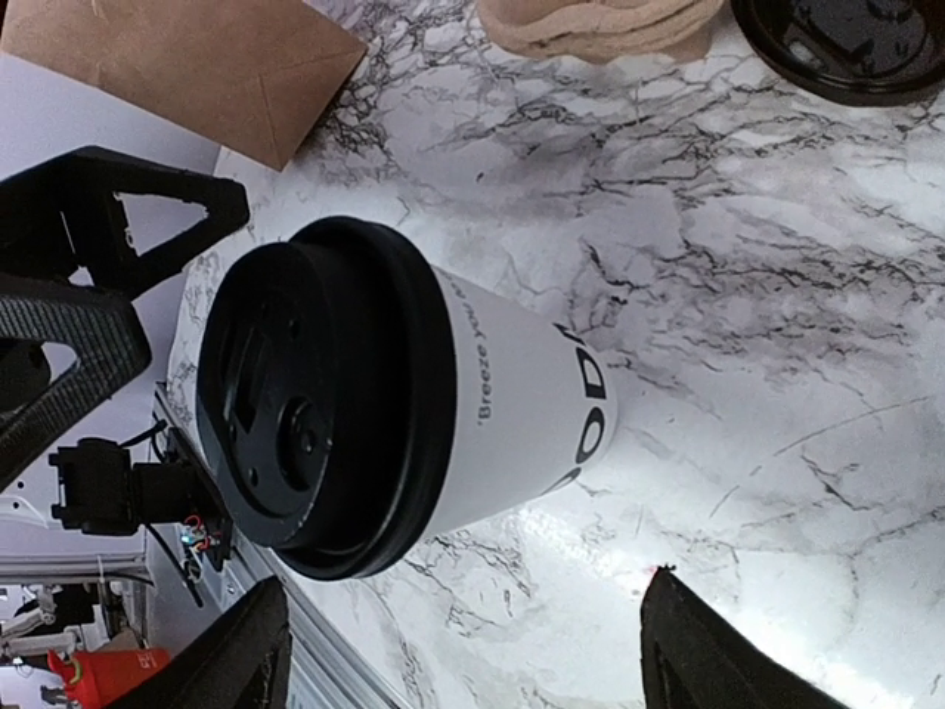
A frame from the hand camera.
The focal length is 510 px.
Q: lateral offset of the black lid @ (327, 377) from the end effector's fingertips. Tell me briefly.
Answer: My estimate is 0.025 meters to the left.
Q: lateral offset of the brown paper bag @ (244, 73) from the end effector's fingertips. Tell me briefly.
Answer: My estimate is 0.149 meters to the left.
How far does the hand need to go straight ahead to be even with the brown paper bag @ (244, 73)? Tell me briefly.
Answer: I'd say 0.289 meters.
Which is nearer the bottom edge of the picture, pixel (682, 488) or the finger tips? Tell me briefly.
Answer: The finger tips are nearer the bottom of the picture than pixel (682, 488).
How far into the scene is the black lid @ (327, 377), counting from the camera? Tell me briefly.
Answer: 0.088 meters.
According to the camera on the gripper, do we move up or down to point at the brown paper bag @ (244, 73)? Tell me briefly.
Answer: I'd say up.
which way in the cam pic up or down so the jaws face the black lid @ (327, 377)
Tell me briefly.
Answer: Up, as the camera sees it.
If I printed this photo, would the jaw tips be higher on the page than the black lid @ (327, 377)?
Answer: No.
